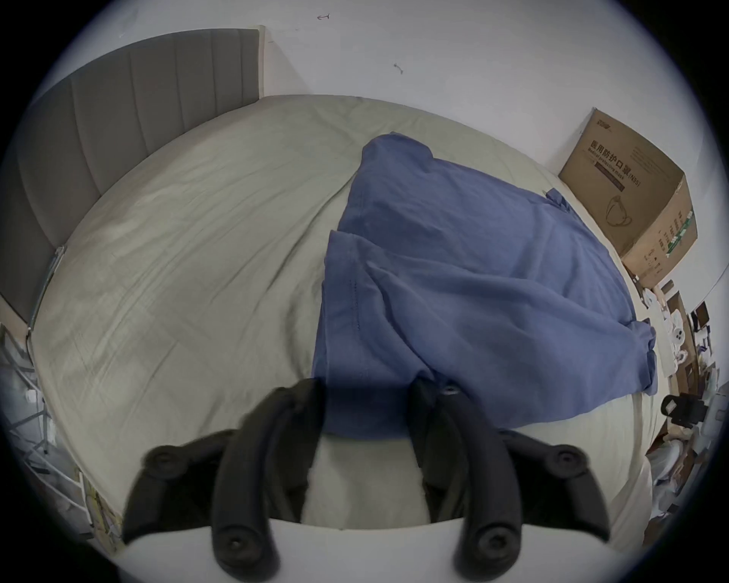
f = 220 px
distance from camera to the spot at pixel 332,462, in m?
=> 0.087 metres
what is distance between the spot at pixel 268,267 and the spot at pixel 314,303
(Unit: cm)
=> 4.5 centimetres
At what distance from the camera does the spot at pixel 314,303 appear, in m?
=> 0.135 metres
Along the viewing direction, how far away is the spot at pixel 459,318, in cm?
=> 15.5 centimetres
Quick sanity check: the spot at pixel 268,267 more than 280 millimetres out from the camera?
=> no
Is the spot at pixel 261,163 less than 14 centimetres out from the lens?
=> no
